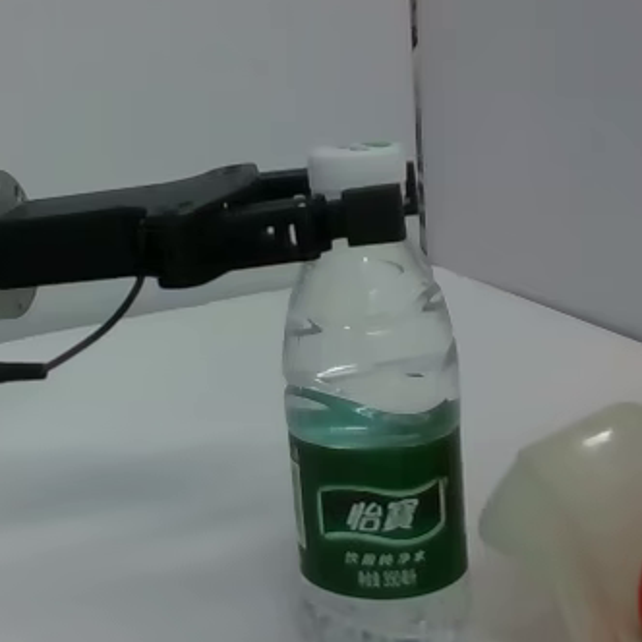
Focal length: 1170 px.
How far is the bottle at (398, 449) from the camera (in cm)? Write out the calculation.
True size ≈ 5.6 cm
Opposite edges: (293, 455), (459, 447)
Size in the image = √((459 - 293)² + (455 - 447)²) = 166 px
Depth = focal length × true size / size in the image = 1170 × 5.6 / 166 = 39.5 cm
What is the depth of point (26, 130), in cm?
85.0
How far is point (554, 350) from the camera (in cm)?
71.2
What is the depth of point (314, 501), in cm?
40.4
